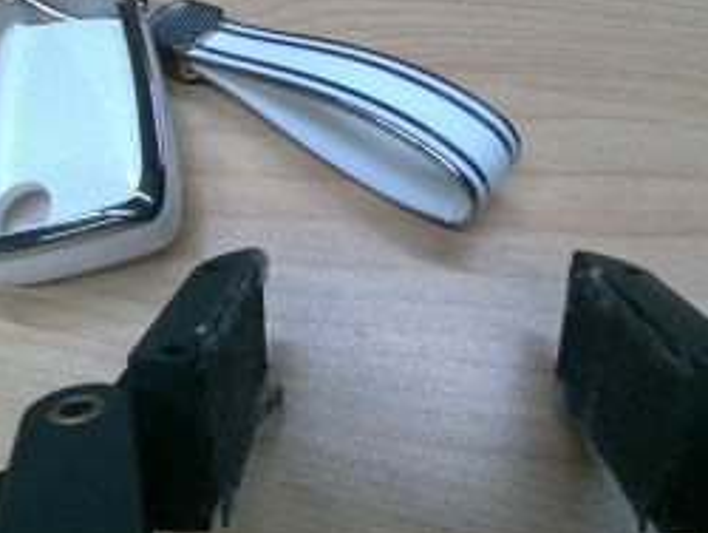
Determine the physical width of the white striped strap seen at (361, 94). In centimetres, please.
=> 2.4
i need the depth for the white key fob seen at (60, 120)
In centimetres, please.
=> 11.9
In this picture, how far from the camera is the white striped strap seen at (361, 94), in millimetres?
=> 118
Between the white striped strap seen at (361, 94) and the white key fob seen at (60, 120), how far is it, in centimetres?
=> 5.9
